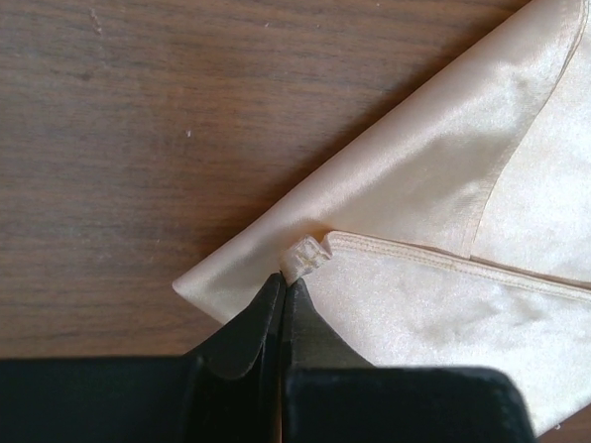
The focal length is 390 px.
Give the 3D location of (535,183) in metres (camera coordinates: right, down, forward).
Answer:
(0.125, -0.020, 0.194)

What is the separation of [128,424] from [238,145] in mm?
140

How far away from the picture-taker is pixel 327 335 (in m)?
0.090

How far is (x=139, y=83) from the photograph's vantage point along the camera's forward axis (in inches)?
5.83

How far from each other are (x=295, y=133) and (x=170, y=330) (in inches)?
4.25

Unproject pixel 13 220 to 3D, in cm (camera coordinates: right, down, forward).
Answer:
(-11.1, 0.0, 15.5)

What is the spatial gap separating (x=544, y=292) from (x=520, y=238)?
0.130ft

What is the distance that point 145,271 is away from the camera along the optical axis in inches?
6.74

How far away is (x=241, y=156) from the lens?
16.4 centimetres

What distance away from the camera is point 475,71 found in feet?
0.488

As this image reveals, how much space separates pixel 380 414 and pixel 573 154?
0.219 m

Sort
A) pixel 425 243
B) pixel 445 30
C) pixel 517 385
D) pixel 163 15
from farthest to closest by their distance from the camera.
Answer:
pixel 517 385, pixel 425 243, pixel 445 30, pixel 163 15

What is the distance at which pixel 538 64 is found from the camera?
0.149 meters

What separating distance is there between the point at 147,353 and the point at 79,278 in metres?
0.047

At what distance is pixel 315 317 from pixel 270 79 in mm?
100

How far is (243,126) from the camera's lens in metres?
0.160

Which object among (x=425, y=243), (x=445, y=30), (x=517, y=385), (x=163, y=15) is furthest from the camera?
(x=517, y=385)

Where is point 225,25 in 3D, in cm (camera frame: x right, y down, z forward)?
(-2.7, -7.5, 14.7)

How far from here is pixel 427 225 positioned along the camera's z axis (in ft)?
0.605

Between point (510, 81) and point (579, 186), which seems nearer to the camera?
point (510, 81)

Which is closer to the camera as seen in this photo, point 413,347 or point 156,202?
point 156,202

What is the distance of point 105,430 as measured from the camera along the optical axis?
3.0 cm
